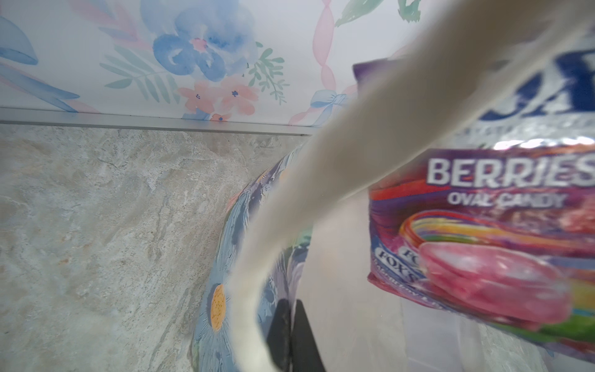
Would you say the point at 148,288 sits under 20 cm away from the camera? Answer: Nope.
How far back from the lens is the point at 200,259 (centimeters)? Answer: Close to 33.2 cm.
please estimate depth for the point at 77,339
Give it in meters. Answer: It's 0.252 m away.
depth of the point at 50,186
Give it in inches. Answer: Estimated at 11.6 in.
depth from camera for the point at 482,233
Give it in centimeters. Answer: The point at 482,233 sits about 8.3 cm away.
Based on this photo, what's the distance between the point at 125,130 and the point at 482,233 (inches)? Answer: Looks like 18.5 in.
